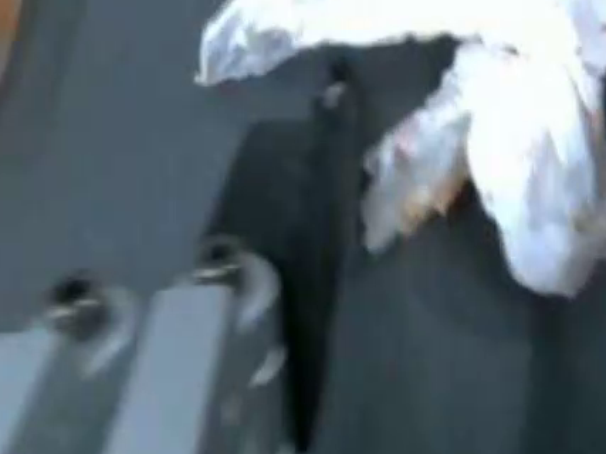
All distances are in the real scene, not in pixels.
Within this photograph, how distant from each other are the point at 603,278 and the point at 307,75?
0.210 ft

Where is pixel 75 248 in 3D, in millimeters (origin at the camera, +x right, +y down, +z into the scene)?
(-36, 2, 122)

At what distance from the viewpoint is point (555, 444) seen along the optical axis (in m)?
0.114

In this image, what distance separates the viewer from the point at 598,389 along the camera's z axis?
118 millimetres

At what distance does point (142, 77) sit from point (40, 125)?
1.8 cm

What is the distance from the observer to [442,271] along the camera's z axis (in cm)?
12.3

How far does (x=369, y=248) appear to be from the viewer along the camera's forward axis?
0.405ft

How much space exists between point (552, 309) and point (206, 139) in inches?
2.67

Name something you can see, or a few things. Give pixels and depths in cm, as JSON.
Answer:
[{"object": "tissue wad", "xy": [488, 78], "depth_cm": 11.3}]

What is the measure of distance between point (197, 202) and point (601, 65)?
75mm

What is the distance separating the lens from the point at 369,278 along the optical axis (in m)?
0.123

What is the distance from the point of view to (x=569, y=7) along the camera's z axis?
0.385ft

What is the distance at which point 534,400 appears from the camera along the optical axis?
117mm

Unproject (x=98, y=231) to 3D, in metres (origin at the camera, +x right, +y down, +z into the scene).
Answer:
(-0.033, 0.000, 0.124)

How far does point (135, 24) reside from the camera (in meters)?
0.140
